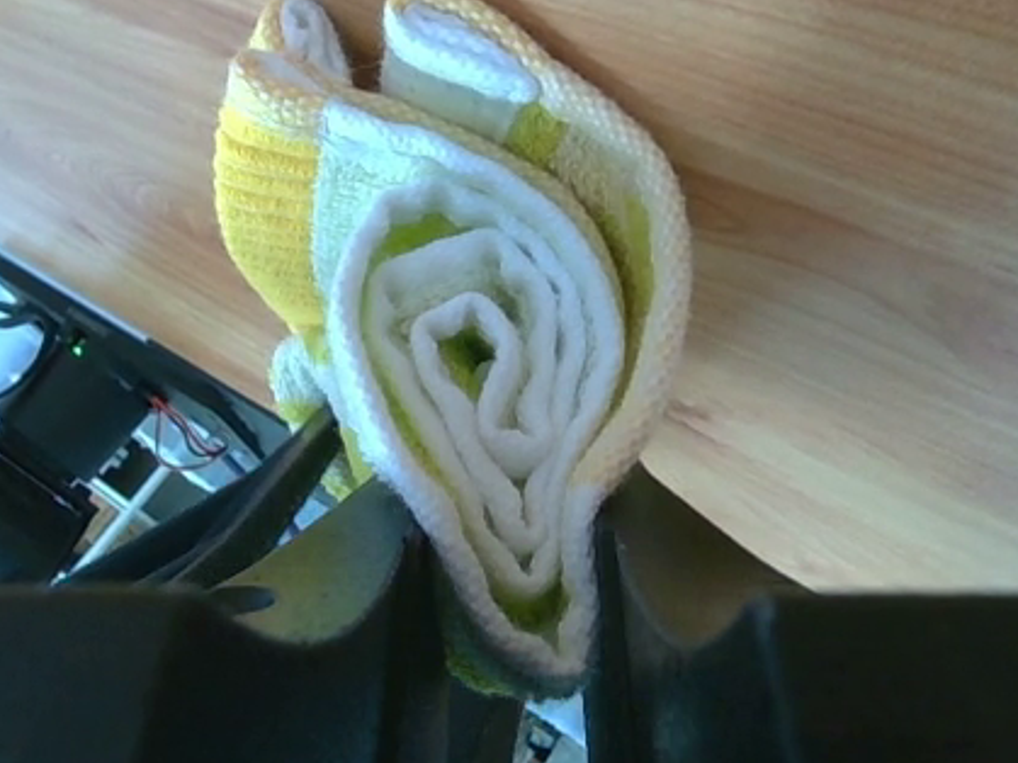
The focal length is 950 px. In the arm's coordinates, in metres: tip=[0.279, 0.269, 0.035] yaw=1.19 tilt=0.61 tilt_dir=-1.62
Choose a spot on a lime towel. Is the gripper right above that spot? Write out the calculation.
Lime towel: at (465, 236)
Where the gripper would land: (590, 316)
Offset right in the image: about -0.010 m
Offset up in the image: about 0.040 m
Image right, in the arm's axes = (cos(yaw), sin(yaw)) = (cos(1.19), sin(1.19)) = (0.372, 0.928)
Image up, in the arm's axes = (-sin(yaw), cos(yaw)) = (-0.928, 0.372)
Move = offset right * image right + offset up * image up = -0.010 * (0.372, 0.928) + 0.040 * (-0.928, 0.372) = (-0.041, 0.006) m
New position = tip + move = (0.279, 0.269) + (-0.041, 0.006) = (0.238, 0.275) m
Length of the move = sqrt((-0.041)^2 + 0.006^2) = 0.041 m
Lined up (within 0.02 m)? 0.041 >= 0.02, so no
